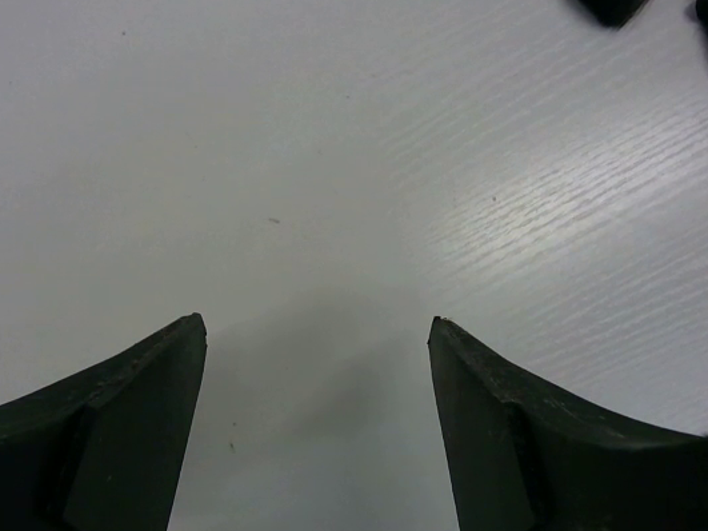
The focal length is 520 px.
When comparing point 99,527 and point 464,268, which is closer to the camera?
point 99,527

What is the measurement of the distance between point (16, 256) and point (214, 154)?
10.0 cm

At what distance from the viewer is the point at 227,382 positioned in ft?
0.692

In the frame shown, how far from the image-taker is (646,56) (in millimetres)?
202

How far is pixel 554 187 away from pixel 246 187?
122 mm

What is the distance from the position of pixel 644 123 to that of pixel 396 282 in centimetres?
11.2

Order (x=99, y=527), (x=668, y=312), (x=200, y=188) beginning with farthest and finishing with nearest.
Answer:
(x=200, y=188) > (x=668, y=312) > (x=99, y=527)

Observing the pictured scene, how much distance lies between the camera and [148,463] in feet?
0.350

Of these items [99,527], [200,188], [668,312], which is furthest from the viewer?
[200,188]

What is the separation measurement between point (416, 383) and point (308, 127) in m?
0.111

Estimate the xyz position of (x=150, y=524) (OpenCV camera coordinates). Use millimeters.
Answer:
(-43, 54, 107)

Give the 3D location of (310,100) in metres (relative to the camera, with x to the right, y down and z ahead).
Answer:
(-0.018, -0.068, 0.215)

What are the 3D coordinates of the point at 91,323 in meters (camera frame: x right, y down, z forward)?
(-0.112, 0.025, 0.219)

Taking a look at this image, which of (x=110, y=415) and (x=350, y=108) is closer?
(x=110, y=415)

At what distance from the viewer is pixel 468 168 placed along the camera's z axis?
0.206 m

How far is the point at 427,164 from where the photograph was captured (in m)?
0.208

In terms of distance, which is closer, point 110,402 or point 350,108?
point 110,402

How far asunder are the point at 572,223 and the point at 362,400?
10.6cm

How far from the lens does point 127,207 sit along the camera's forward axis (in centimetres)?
22.0

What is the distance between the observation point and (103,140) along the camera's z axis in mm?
223

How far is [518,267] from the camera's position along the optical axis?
0.663 ft

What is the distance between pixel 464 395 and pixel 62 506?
7.6cm

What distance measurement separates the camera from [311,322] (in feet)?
0.685
